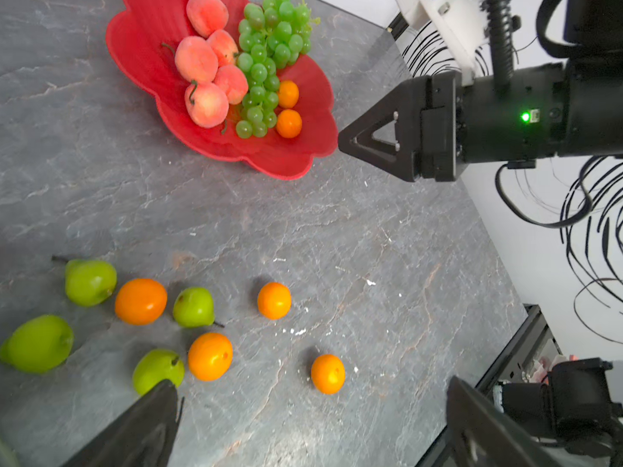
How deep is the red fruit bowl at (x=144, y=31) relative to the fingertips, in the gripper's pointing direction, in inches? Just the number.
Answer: 10.7
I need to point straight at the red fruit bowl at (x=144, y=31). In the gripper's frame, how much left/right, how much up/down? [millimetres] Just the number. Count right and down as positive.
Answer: [-165, -119]
